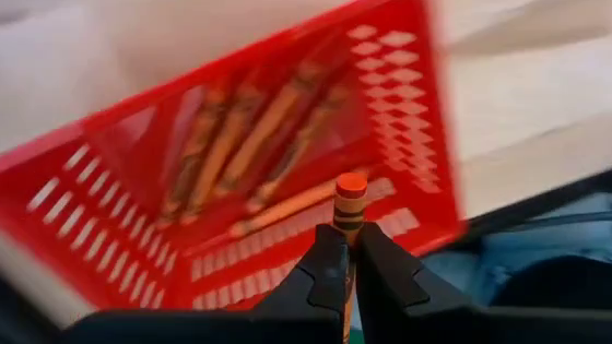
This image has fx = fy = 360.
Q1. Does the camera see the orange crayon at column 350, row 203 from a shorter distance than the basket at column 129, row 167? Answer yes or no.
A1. Yes

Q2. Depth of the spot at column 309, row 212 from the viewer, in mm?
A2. The depth is 201mm.

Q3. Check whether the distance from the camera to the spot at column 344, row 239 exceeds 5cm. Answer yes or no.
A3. Yes

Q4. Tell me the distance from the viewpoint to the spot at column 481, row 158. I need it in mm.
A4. Somewhere near 222mm.

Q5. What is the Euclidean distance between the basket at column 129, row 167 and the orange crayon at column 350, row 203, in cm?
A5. I get 12.6cm.

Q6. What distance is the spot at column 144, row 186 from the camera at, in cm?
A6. Somewhere near 17.9cm.

